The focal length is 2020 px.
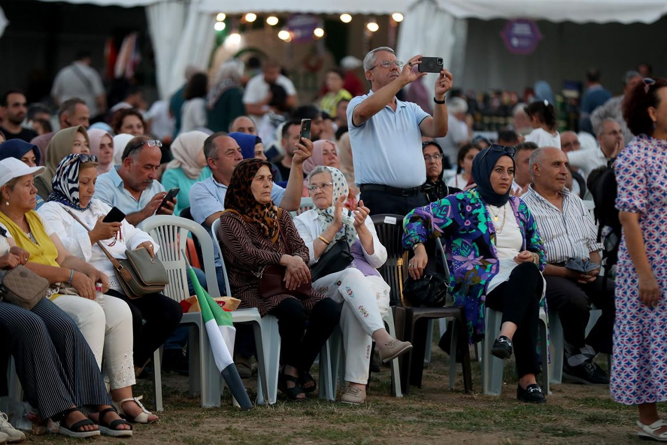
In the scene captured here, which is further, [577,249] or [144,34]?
[144,34]

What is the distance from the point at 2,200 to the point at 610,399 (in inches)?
152

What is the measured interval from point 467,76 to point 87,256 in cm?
2051

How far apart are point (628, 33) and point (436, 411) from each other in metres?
22.7

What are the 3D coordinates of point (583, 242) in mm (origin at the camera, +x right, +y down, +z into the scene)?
(1617, 131, 13094)

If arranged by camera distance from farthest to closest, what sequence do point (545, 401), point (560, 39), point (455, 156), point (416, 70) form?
point (560, 39)
point (455, 156)
point (416, 70)
point (545, 401)

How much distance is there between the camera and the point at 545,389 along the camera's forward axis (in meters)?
11.8

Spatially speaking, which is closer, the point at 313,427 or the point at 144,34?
the point at 313,427

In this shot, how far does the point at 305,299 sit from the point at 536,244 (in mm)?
1725

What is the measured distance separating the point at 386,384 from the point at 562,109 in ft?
53.9

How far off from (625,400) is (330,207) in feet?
10.8

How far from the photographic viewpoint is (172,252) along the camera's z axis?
38.7ft

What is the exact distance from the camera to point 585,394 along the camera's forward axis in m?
12.1

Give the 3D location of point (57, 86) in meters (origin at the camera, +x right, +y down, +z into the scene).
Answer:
(-3.98, -1.95, 29.20)

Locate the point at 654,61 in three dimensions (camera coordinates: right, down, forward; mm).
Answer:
(5169, -2582, 32562)

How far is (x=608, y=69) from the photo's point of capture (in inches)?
1288

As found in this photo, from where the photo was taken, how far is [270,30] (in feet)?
112

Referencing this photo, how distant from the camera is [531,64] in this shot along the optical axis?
31.9m

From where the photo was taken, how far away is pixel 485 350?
11773 mm

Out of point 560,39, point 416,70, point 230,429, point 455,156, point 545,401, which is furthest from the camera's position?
point 560,39

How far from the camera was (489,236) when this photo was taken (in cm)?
1191

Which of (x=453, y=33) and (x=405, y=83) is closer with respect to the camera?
(x=405, y=83)

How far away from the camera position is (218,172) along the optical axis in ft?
43.0
